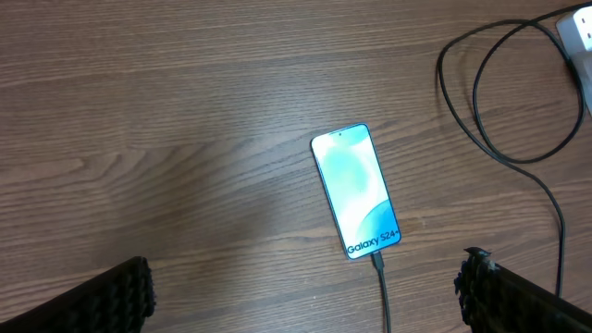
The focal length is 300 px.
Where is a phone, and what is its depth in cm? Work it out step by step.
Location: (344, 152)
Opposite edges: (337, 131), (375, 250)
Size in pixels = sqrt((375 - 337)^2 + (250 - 131)^2) = 125 px
Actual size ≈ 15.6 cm
Distance from the camera = focal length * actual size / size in pixels = 300 * 15.6 / 125 = 37.4 cm
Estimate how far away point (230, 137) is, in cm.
35.4
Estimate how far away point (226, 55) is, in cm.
35.4
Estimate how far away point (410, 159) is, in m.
0.394
